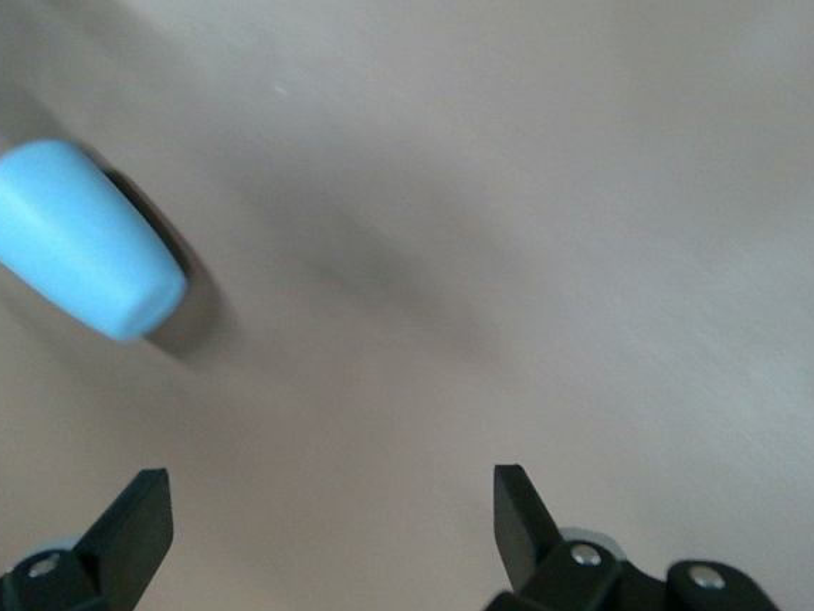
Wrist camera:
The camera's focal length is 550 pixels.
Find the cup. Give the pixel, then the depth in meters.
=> x=68, y=237, 0.283 m
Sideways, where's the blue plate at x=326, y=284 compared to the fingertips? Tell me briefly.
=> I don't see a blue plate.
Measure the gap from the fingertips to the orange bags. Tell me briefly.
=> The camera can't see the orange bags from here.
